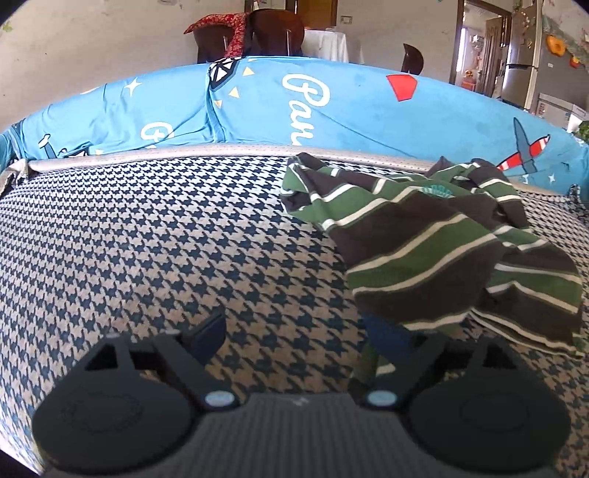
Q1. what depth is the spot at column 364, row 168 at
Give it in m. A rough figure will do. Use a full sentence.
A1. Along the camera's viewing axis, the spot at column 364, row 168 is 0.43 m out.

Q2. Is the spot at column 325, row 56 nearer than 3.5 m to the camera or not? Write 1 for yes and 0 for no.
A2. 1

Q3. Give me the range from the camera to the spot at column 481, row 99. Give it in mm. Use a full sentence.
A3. The spot at column 481, row 99 sits 395 mm from the camera.

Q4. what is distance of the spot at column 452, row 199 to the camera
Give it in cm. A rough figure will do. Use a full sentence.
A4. From where the picture was taken, the spot at column 452, row 199 is about 29 cm away.

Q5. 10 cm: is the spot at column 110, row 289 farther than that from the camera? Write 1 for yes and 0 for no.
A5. 1

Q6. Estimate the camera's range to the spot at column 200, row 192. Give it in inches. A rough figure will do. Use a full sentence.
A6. In this image, the depth of the spot at column 200, row 192 is roughly 14 in.

